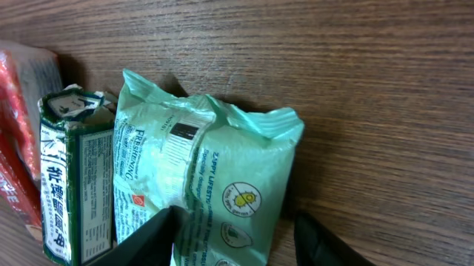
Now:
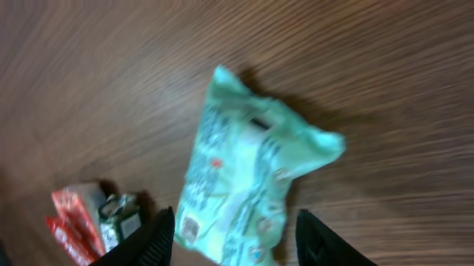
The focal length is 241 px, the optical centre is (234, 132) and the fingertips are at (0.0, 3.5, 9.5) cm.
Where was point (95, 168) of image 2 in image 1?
[55, 29]
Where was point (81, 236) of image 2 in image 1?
[1, 130]
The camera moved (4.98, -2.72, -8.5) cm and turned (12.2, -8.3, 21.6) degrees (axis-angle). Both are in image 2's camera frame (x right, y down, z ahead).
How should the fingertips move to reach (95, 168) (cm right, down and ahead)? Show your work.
Match in image 1: (55, 29)
Lens distortion: small
Without the rotation = (55, 29) rotated by (-12.2, 8.3, -21.6) degrees = (96, 147)
Shift in y = 147 - 168 = -21 px
Pixels from centre = 147 - 132 = 15 px
Depth = (focal length * move down - pixels from centre * move ahead) / shift = (241 * (-2.72) - 15 * (-8.5)) / (-21) = (-655.52 - (-127.5)) / (-21) = -528.02 / (-21) = 25.1 cm
Right of the camera = (x - centre x) * depth / focal length = (95 - 234) * 25.1 / 241 = -14.5 cm
Down from the camera = (y - centre y) * depth / focal length = (168 - 132) * 25.1 / 241 = 3.7 cm
From the fingertips = (right, down, depth) - fingertips = (-14.5, 3.7, 25.1) - (0.0, 3.5, 9.5) = (-14.5, 0.2, 15.6) cm
Between the fingers? no
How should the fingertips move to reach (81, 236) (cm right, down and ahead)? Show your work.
Match in image 1: (1, 130)
Lens distortion: small, but the shift is too small to rely on once the turn is undone
Depth by eye: about 22.5 cm
Right of the camera: about -14.5 cm
Down from the camera: about 9.9 cm
From the fingertips = (right, down, depth) - fingertips = (-14.5, 9.9, 22.5) - (0.0, 3.5, 9.5) = (-14.5, 6.4, 13.0) cm
Between the fingers? no
